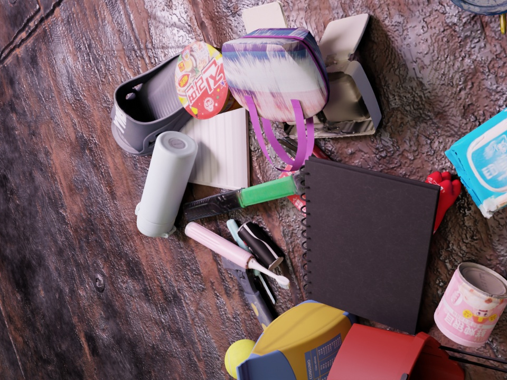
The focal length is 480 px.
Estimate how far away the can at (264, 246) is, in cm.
76.5
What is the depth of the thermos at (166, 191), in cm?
82.5
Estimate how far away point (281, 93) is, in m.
0.55
